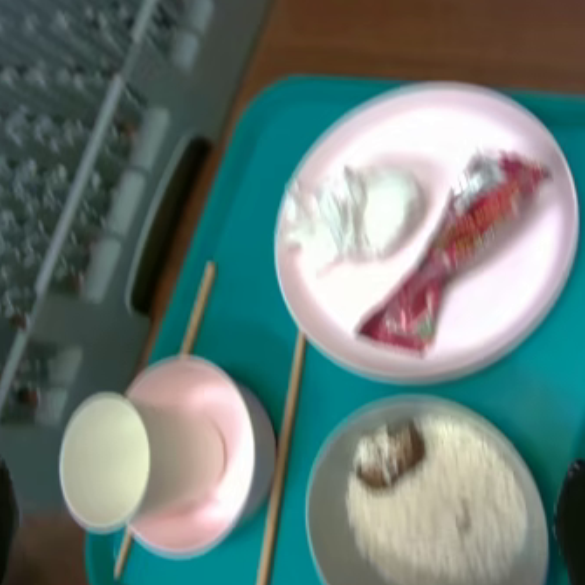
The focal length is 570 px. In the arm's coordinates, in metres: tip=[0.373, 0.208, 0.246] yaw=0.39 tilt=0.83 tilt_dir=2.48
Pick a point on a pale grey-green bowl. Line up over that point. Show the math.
Pale grey-green bowl: pixel (341, 556)
Spot straight below the gripper: (498, 456)
Error right in the picture ≈ -0.087 m
Error up in the picture ≈ -0.055 m
Picture right, in the arm's axes = (cos(yaw), sin(yaw)) = (cos(0.39), sin(0.39)) = (0.925, 0.380)
Picture up, in the arm's axes = (-sin(yaw), cos(yaw)) = (-0.380, 0.925)
Move = error right × picture right + error up × picture up = -0.087 × (0.925, 0.380) + (-0.055) × (-0.380, 0.925) = (-0.060, -0.084) m
New position = tip + move = (0.373, 0.208) + (-0.060, -0.084) = (0.313, 0.124) m
Length of the move = √((-0.060)² + (-0.084)²) = 0.103 m
Lined up to begin with (within 0.02 m)? 0.103 ≥ 0.02, so no
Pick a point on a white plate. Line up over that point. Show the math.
White plate: pixel (425, 124)
Spot straight below the gripper: (498, 456)
Error right in the picture ≈ -0.028 m
Error up in the picture ≈ 0.203 m
Picture right, in the arm's axes = (cos(yaw), sin(yaw)) = (cos(0.39), sin(0.39)) = (0.925, 0.380)
Picture up, in the arm's axes = (-sin(yaw), cos(yaw)) = (-0.380, 0.925)
Move = error right × picture right + error up × picture up = -0.028 × (0.925, 0.380) + 0.203 × (-0.380, 0.925) = (-0.103, 0.177) m
New position = tip + move = (0.373, 0.208) + (-0.103, 0.177) = (0.270, 0.385) m
Length of the move = √((-0.103)² + 0.177²) = 0.205 m
Lined up to begin with (within 0.02 m)? 0.205 ≥ 0.02, so no
